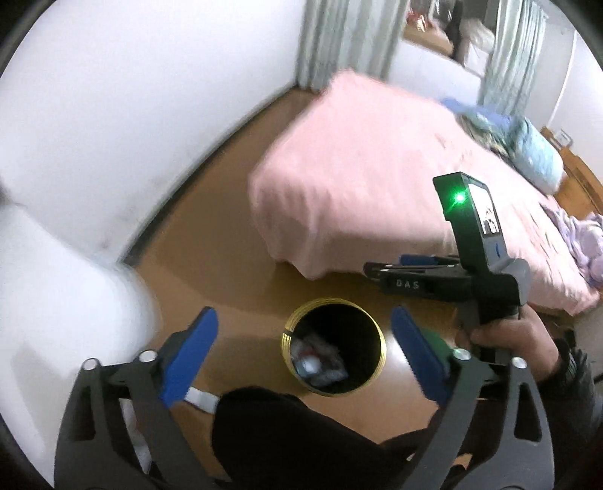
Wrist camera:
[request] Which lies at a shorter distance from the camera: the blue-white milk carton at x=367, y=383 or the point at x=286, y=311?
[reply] No blue-white milk carton in view, so I can't say.
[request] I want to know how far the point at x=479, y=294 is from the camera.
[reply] 13.4 centimeters
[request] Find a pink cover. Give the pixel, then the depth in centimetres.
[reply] x=377, y=189, 59.1 centimeters
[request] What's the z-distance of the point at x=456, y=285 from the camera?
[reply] 15.1 centimeters
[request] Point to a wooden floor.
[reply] x=210, y=241
